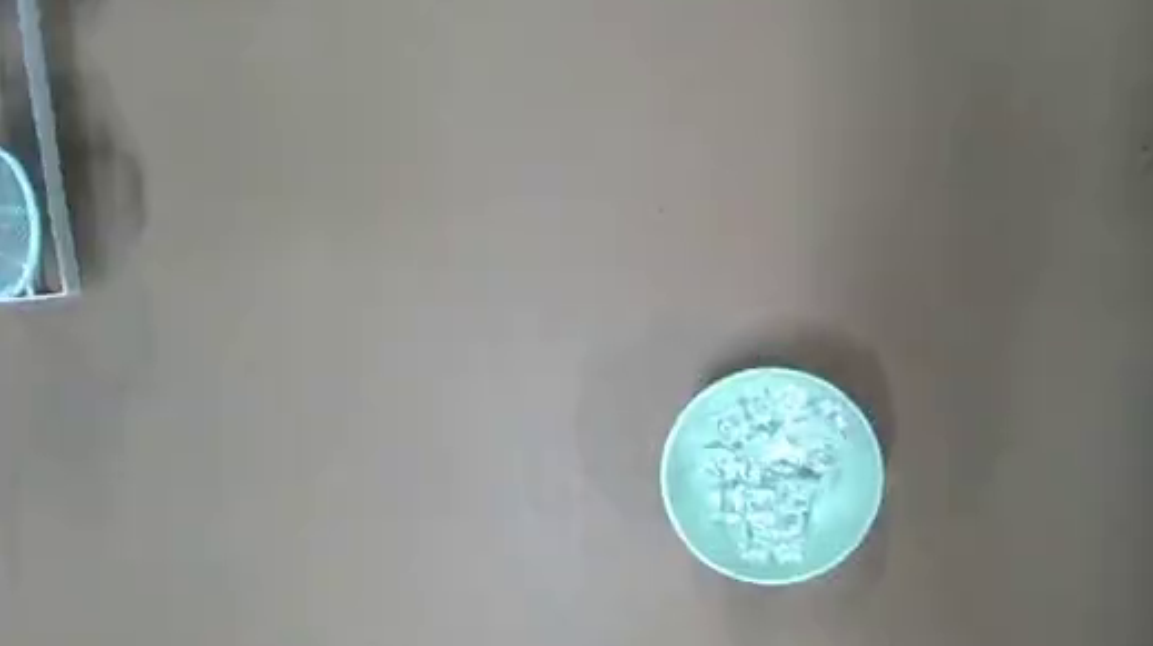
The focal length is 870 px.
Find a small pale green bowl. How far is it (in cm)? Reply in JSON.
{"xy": [847, 509], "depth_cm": 55.7}
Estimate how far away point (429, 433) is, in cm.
59.6
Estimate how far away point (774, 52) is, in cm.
56.1
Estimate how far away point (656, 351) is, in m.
0.58
